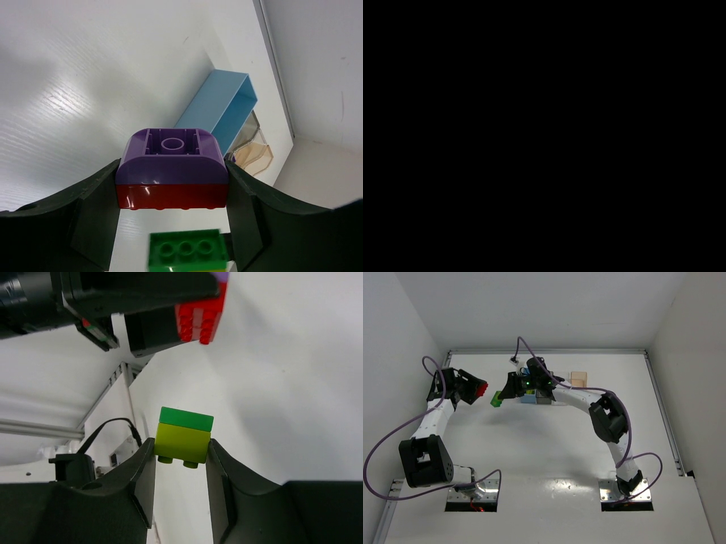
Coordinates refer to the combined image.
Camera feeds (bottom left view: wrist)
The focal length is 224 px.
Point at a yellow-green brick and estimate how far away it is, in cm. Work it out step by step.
Location: (182, 442)
Opposite edges: (178, 458), (185, 427)
Span in pixels = sqrt((185 - 178)^2 + (458 - 427)^2) = 32 px
True span: about 1.9 cm
Depth = focal length * true span / span in pixels = 224 * 1.9 / 32 = 13.3 cm
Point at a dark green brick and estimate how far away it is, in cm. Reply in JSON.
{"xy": [186, 418], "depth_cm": 13.1}
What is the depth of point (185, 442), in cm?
13.0
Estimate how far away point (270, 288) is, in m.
0.33
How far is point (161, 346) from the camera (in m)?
0.21
